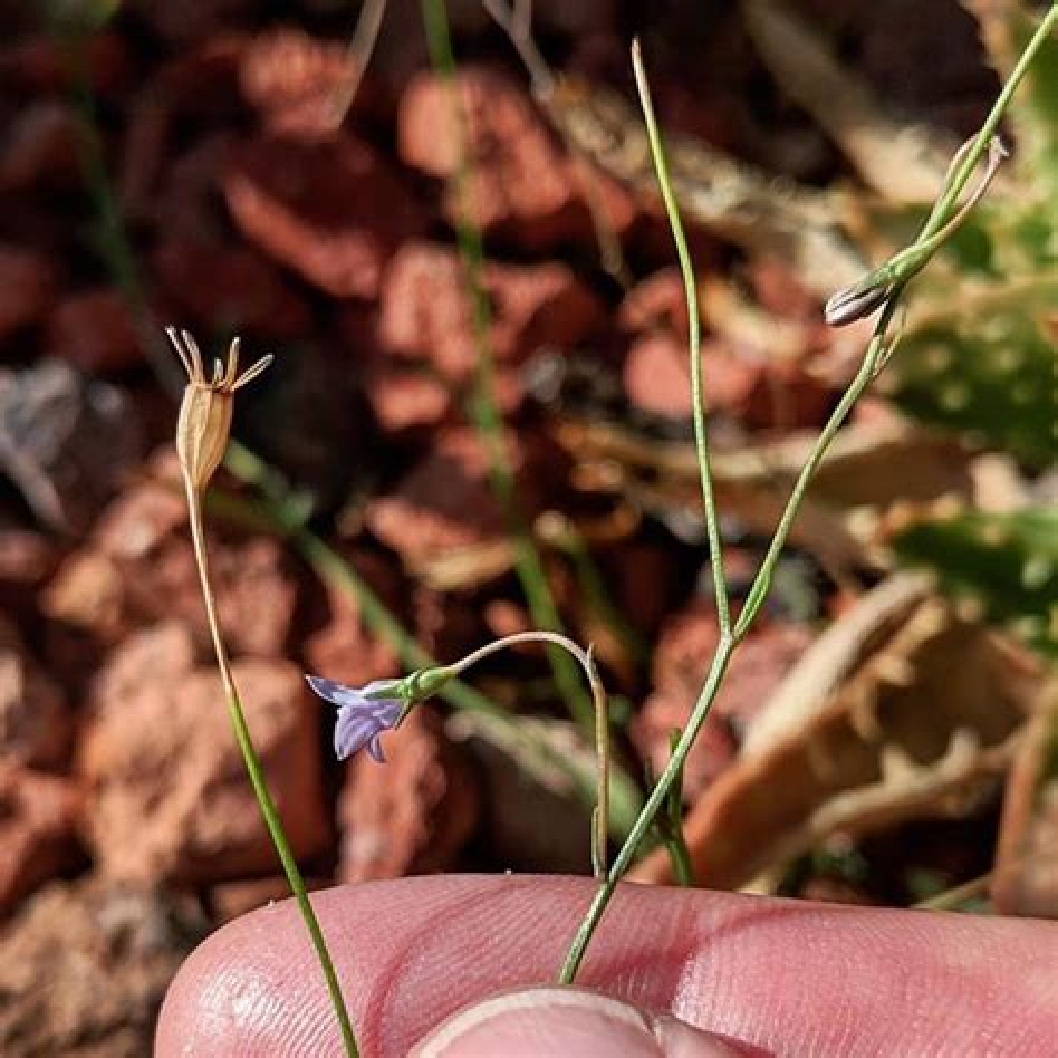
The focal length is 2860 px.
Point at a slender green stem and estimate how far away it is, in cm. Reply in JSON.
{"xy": [690, 344], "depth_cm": 16.8}
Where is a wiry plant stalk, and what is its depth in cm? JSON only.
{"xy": [601, 724], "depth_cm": 16.3}
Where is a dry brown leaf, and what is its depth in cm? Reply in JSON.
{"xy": [773, 476], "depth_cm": 24.8}
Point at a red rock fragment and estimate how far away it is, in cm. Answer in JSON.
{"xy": [168, 576], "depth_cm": 26.3}
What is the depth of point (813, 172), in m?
0.294
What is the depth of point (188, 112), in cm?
30.1
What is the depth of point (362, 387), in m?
0.284
